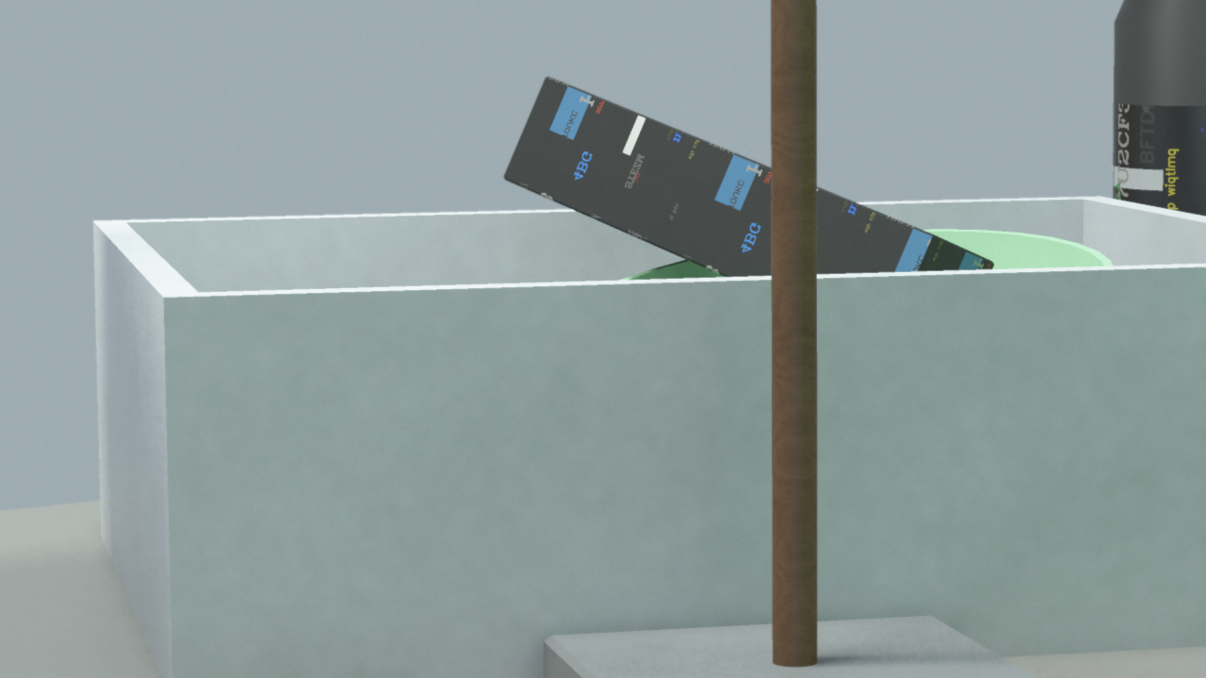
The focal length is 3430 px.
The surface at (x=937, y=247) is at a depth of 115.5 cm.
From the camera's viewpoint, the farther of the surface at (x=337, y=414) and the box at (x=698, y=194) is the box at (x=698, y=194).
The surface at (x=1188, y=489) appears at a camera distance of 107.1 cm.
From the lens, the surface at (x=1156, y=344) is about 106.4 cm away.
